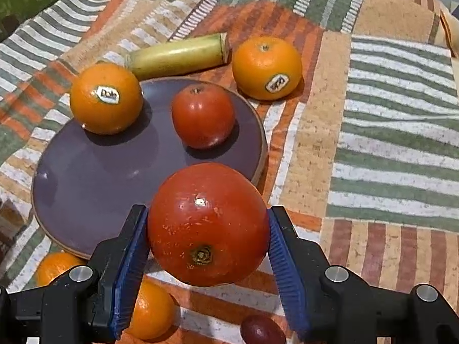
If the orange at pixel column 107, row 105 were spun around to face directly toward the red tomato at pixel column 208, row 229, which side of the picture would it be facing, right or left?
right
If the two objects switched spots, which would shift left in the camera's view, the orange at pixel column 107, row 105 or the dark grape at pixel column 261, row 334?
the dark grape
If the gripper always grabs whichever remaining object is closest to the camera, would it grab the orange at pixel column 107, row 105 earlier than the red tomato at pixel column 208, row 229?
no
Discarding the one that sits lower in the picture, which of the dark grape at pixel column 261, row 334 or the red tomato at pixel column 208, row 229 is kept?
the red tomato
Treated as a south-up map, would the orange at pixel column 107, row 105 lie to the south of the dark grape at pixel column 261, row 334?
yes
